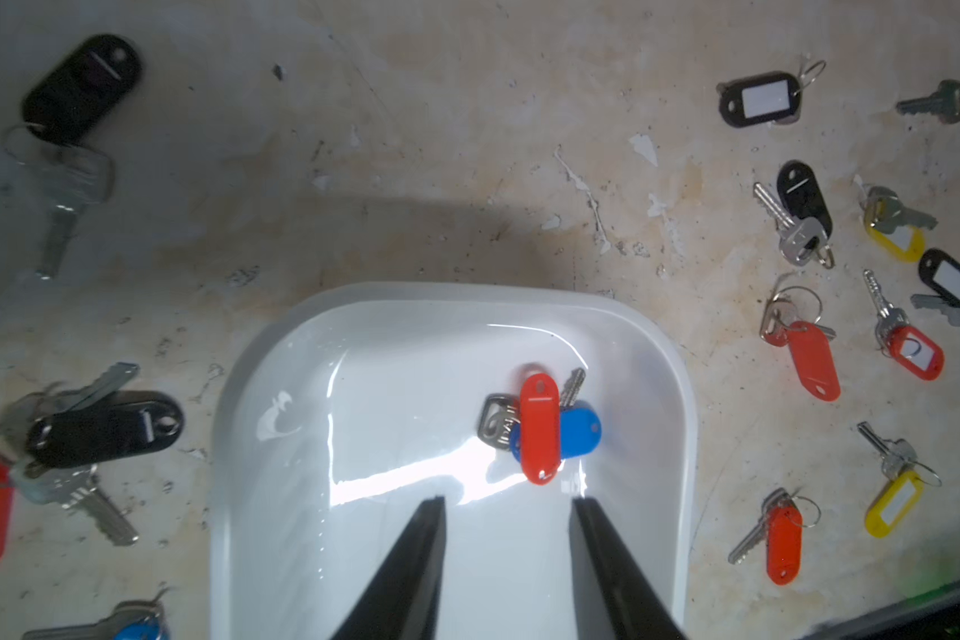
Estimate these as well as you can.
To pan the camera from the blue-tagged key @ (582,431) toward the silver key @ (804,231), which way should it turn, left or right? Right.
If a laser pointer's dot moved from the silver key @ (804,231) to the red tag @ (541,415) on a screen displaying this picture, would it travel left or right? Left.
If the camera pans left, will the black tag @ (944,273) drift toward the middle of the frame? No.
